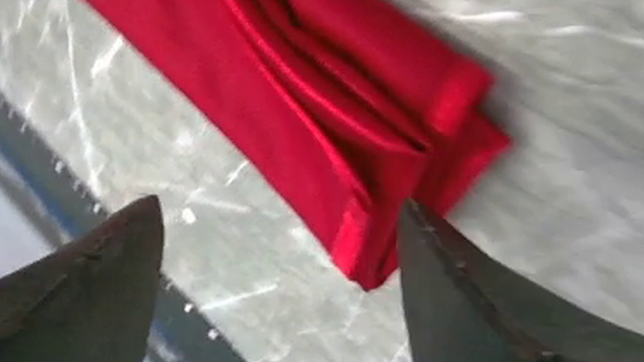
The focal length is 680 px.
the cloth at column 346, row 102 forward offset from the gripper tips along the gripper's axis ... 3.7 cm
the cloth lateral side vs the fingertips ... right
